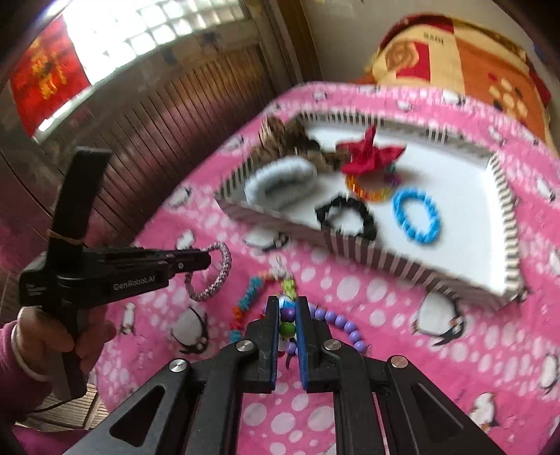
How far into the scene is the white fluffy scrunchie, counting from the camera in millimetres?
233 millimeters.

How far do you reckon the white fluffy scrunchie @ (280, 182) is from the red bow @ (368, 158) in millimetres?
105 millimeters.

I'm about to grab the white fluffy scrunchie. How wide is it in millimetres?
51 millimeters.

